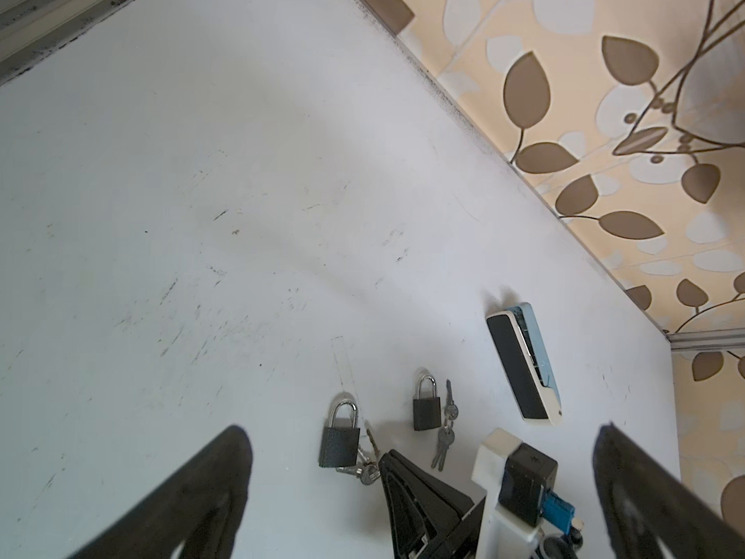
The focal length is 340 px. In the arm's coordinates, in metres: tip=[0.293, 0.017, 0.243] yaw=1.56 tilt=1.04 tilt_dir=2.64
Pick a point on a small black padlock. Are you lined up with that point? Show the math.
Small black padlock: pixel (340, 439)
Where the gripper would land if it went straight down: (224, 422)
Gap right in the image ≈ 0.091 m
Gap up in the image ≈ -0.015 m
Image right, in the arm's axes = (cos(yaw), sin(yaw)) = (cos(1.56), sin(1.56)) = (0.011, 1.000)
Image up, in the arm's axes = (-sin(yaw), cos(yaw)) = (-1.000, 0.011)
Move = gap right · image right + gap up · image up = 0.091 · (0.011, 1.000) + (-0.015) · (-1.000, 0.011) = (0.016, 0.091) m
Target = tip + move = (0.293, 0.017) + (0.016, 0.091) = (0.309, 0.108) m
Distance to move = √(0.016² + 0.091²) = 0.092 m
Lined up (within 0.02 m)? 0.092 ≥ 0.02, so no
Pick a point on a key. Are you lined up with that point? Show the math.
Key: pixel (450, 405)
Where the gripper would land if it went straight down: (224, 422)
Gap right in the image ≈ 0.227 m
Gap up in the image ≈ 0.009 m
Image right, in the arm's axes = (cos(yaw), sin(yaw)) = (cos(1.56), sin(1.56)) = (0.011, 1.000)
Image up, in the arm's axes = (-sin(yaw), cos(yaw)) = (-1.000, 0.011)
Move = gap right · image right + gap up · image up = 0.227 · (0.011, 1.000) + 0.009 · (-1.000, 0.011) = (-0.007, 0.227) m
Target = tip + move = (0.293, 0.017) + (-0.007, 0.227) = (0.286, 0.244) m
Distance to move = √((-0.007)² + 0.227²) = 0.227 m
Lined up (within 0.02 m)? 0.227 ≥ 0.02, so no
